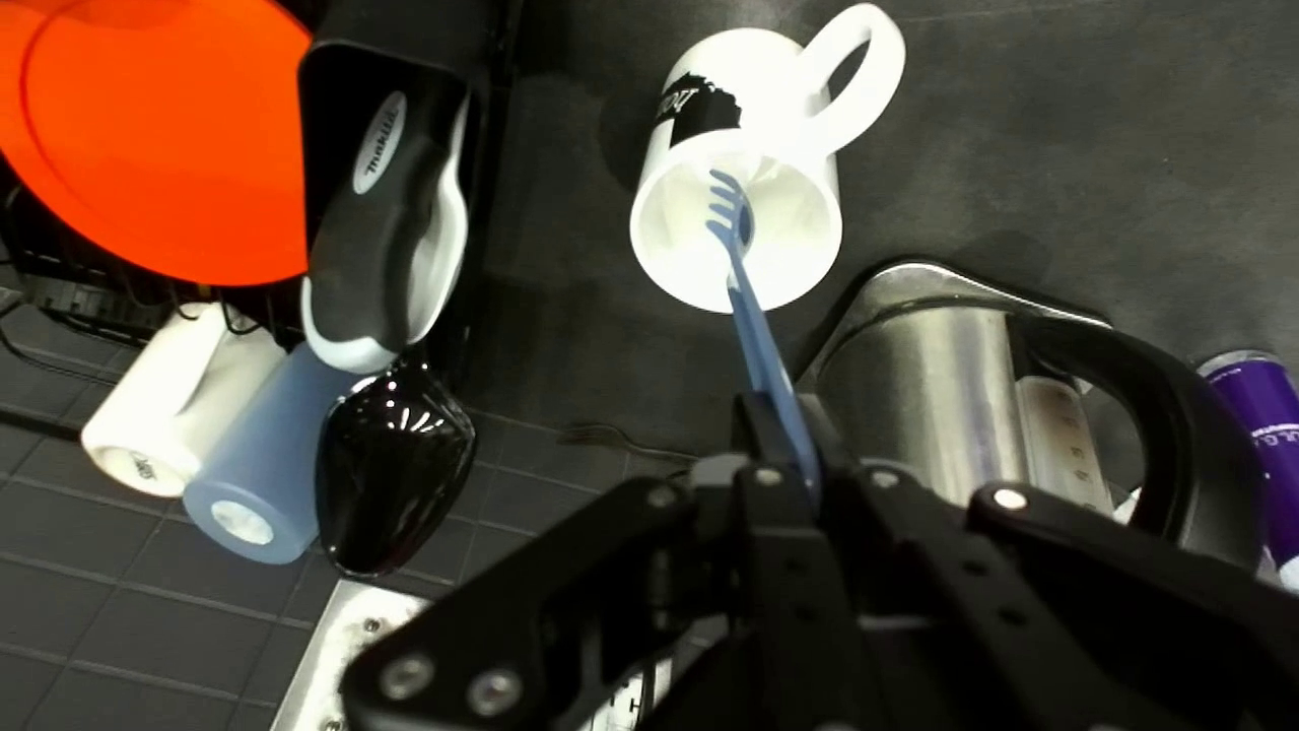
Operator: Does moving the white mug @ (x=200, y=369) a short way to the right in the image take it farther from the steel kettle @ (x=954, y=369)?
Robot: No.
Operator: If this photo were mirrored by mistake, on which side of the white mug @ (x=200, y=369) would the steel kettle @ (x=954, y=369) appear, right or left?
Robot: Left.
Operator: If this photo were printed and then turned round through a full circle, which side would the orange plate @ (x=150, y=138) be on, left or right?
Robot: Left.
